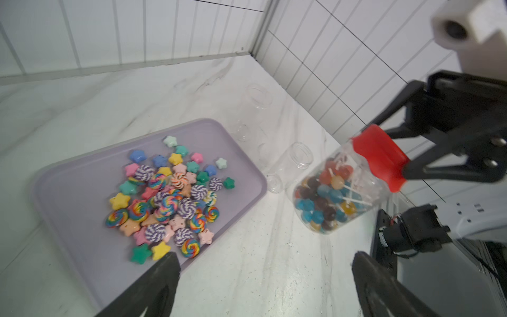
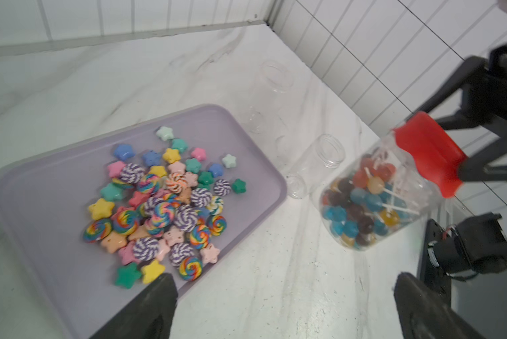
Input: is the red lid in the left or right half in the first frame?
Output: right
